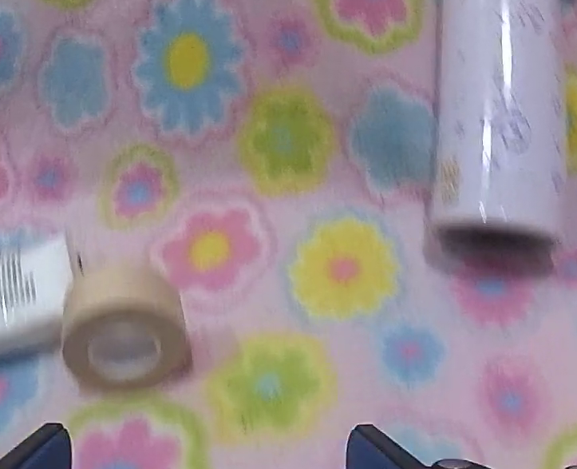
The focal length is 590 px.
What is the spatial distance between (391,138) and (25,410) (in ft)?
0.691

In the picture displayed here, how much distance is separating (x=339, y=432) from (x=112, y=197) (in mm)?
184

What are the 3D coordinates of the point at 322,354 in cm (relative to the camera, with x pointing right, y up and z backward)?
(1.4, -4.7, -23.5)

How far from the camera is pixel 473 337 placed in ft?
0.770

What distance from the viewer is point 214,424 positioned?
0.209m

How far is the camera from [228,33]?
29.4 cm

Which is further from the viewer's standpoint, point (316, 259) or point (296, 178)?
point (296, 178)

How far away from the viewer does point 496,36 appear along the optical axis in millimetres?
249

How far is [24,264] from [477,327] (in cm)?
19.6

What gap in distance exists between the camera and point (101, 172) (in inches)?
12.62

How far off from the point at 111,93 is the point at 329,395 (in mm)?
201

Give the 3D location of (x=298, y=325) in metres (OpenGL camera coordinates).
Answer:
(0.004, -0.038, -0.248)

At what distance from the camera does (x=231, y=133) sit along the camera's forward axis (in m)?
0.308

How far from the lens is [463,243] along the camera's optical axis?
27.7 cm

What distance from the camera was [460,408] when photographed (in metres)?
0.209

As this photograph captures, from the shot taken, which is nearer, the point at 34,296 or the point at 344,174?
the point at 34,296

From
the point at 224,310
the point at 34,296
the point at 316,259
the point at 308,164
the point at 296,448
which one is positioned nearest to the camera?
the point at 296,448

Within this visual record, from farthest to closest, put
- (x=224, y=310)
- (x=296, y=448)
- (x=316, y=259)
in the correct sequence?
(x=316, y=259)
(x=224, y=310)
(x=296, y=448)

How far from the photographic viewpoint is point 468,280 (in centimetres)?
26.1

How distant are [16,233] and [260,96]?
0.153 metres

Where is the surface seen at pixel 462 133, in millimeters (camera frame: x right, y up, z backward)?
(76, 44, -249)

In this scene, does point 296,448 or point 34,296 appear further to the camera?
point 34,296

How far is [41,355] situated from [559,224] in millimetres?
229
